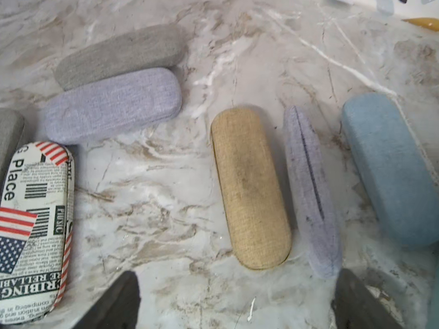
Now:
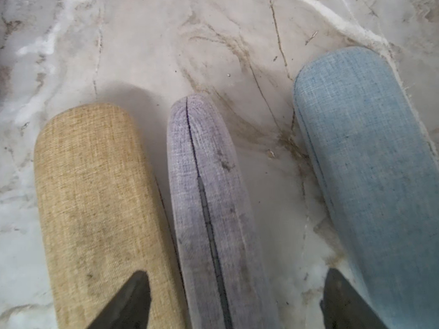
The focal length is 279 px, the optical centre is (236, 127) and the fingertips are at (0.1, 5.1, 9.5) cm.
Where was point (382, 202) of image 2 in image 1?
[390, 164]
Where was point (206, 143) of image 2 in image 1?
[305, 121]
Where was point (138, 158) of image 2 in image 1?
[263, 133]
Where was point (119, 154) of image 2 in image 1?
[255, 130]
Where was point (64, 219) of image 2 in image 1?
[230, 154]
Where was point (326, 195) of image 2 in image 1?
[359, 166]
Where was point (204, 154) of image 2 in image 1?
[305, 126]
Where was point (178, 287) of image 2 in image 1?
[284, 190]
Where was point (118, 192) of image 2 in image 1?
[255, 146]
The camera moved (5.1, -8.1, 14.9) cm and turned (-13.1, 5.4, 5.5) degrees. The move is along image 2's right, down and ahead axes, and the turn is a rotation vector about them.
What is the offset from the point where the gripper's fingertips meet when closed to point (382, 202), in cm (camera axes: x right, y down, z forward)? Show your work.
Same point in image 1: (390, 164)
Lens distortion: small
Without the rotation = (390, 164) rotated by (13.1, -5.4, -5.5) degrees = (357, 87)
Disparity in y = 87 − 202 = -115 px
Pixels from centre = 87 − 127 = -40 px
Depth = (focal length × move down − pixels from centre × move ahead) / disparity = (279 × (-8.1) − (-40) × 14.9) / (-115) = (-2259.9 − (-596)) / (-115) = -1663.9 / (-115) = 14.5 cm
Right of the camera ≈ 7.7 cm
Down from the camera ≈ 3.6 cm
From the fingertips = (right, down, depth) − fingertips = (7.7, 3.6, 14.5) − (0.1, 5.1, 9.5) = (7.6, -1.5, 5.0) cm
If I closed now, would that point be between the fingertips? no
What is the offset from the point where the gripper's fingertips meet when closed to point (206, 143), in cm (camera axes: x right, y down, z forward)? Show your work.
Same point in image 1: (305, 121)
Lens distortion: small
Without the rotation = (305, 121) rotated by (13.1, -5.4, -5.5) degrees = (275, 51)
Disparity in y = 51 − 143 = -92 px
Pixels from centre = 51 − 127 = -76 px
Depth = (focal length × move down − pixels from centre × move ahead) / disparity = (279 × (-8.1) − (-76) × 14.9) / (-92) = (-2259.9 − (-1132.4)) / (-92) = -1127.5 / (-92) = 12.3 cm
Right of the camera = (x − centre x) × depth / focal length = (206 − 236) × 12.3 / 279 = -1.3 cm
Down from the camera = (y − centre y) × depth / focal length = (143 − 127) × 12.3 / 279 = 0.7 cm
From the fingertips = (right, down, depth) − fingertips = (-1.3, 0.7, 12.3) − (0.1, 5.1, 9.5) = (-1.4, -4.4, 2.8) cm
If I closed now, would that point be between the fingertips? no
